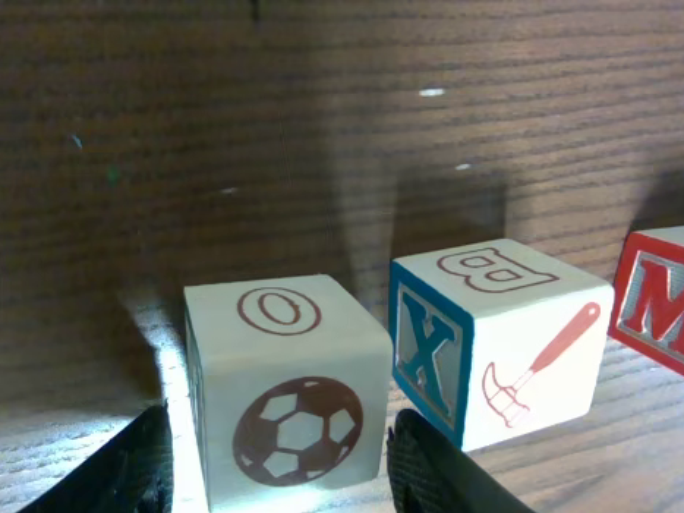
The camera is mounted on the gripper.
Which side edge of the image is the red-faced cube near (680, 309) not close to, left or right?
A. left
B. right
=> A
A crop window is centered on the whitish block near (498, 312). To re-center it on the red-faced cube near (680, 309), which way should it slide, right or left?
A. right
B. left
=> A
